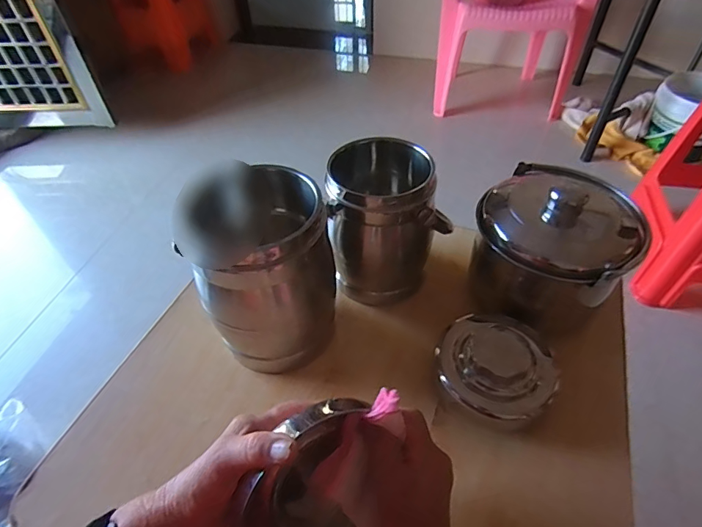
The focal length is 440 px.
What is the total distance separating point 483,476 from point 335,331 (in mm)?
240

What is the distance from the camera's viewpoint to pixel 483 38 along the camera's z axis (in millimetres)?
2122

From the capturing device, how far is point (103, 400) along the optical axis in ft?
1.745

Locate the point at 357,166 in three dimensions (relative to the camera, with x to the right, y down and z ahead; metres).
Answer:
(0.008, -0.125, 0.564)

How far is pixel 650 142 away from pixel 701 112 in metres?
0.526

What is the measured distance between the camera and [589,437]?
47.2cm

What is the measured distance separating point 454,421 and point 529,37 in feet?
6.825

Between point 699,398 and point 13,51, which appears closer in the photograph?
point 699,398

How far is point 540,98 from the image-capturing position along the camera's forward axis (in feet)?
6.616

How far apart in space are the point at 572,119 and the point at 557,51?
426 millimetres

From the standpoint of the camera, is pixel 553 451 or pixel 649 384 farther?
pixel 649 384

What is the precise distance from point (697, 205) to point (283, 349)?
1059 millimetres

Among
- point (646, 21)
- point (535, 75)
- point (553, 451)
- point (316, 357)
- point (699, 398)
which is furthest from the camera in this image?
point (535, 75)

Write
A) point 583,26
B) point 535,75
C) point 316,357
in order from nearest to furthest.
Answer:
point 316,357 → point 583,26 → point 535,75

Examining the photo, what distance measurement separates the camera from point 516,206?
53.4 centimetres

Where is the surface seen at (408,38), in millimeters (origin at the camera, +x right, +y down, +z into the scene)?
(284, -1104, 2157)

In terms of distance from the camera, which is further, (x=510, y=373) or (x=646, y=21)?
(x=646, y=21)

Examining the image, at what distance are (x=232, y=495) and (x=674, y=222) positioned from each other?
1245 mm

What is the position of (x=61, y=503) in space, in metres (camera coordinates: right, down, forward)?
(-0.299, 0.248, 0.454)

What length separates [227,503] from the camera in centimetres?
31.8

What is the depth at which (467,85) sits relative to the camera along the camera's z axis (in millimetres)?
2181

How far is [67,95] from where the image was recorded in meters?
1.669

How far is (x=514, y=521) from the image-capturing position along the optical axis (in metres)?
0.423
